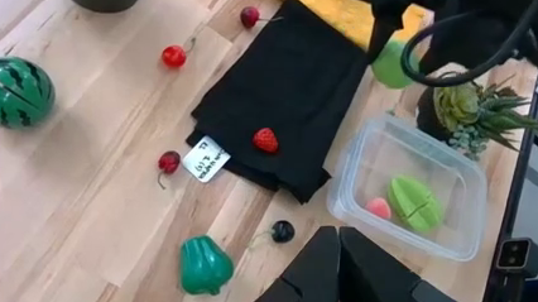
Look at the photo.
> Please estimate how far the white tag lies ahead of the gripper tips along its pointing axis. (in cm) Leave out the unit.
32.6
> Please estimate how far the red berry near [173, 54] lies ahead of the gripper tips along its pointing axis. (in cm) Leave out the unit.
36.2
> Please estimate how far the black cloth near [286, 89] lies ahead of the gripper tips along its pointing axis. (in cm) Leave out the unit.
40.9
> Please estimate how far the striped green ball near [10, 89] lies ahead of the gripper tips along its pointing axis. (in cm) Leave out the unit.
24.4
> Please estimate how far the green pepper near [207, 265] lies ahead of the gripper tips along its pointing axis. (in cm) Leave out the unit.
23.2
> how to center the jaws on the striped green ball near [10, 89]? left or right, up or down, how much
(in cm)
25.7 to the left and 0.9 up
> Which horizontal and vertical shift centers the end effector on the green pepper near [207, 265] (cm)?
10.3 to the left and 15.2 down
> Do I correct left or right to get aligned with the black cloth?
left
